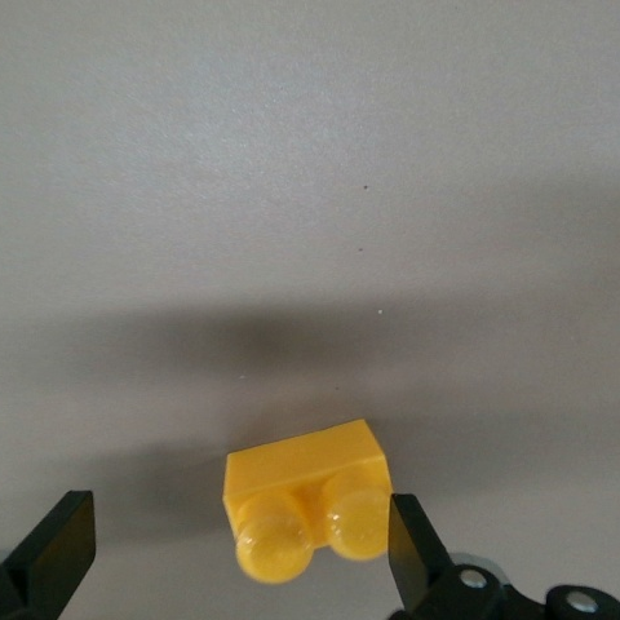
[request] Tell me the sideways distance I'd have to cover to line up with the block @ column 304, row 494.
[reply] 2.1 centimetres to the right.
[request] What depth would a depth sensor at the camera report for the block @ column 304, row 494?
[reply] Around 18.5 centimetres.
